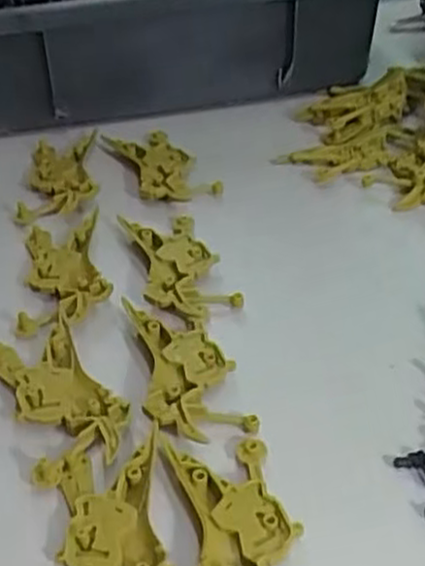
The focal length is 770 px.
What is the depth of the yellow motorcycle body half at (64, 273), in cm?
45.4
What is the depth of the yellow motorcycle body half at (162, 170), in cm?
53.9
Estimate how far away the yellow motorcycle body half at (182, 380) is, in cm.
39.6
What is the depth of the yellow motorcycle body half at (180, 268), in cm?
45.6
